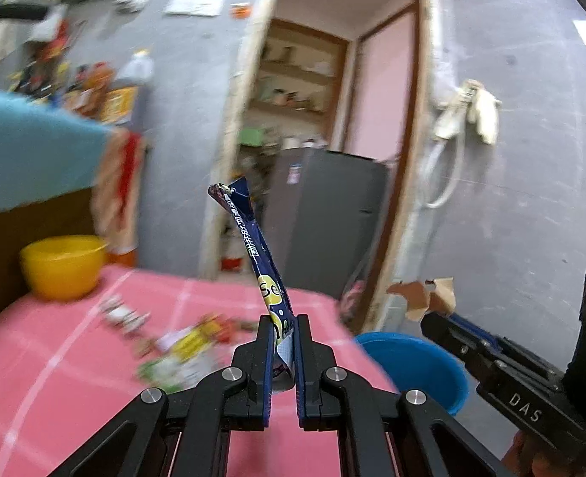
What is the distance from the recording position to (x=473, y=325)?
151 millimetres

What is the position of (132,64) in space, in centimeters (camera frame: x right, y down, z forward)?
(-40.6, -46.4, 47.0)

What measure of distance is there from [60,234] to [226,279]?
1.32m

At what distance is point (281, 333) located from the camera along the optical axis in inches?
3.93

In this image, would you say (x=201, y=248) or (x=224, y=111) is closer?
(x=224, y=111)

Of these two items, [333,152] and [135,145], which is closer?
[135,145]

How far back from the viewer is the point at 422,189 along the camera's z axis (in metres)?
0.86

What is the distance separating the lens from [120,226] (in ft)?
1.69

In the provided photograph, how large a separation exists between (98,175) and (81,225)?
0.10 meters

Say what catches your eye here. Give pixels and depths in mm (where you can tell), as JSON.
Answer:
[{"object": "blue wrapper", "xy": [255, 249], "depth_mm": 121}, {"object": "pink table", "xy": [66, 395]}]

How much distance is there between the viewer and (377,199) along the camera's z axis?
1.35m

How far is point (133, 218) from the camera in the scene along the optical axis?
1.843ft

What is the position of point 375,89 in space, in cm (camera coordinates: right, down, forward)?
(58.2, -104.6, 155.3)

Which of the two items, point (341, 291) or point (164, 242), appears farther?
point (341, 291)

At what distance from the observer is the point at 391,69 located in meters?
1.35

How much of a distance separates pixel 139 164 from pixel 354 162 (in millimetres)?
1009

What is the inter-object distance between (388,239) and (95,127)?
1.05 metres

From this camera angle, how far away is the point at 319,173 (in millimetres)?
1210
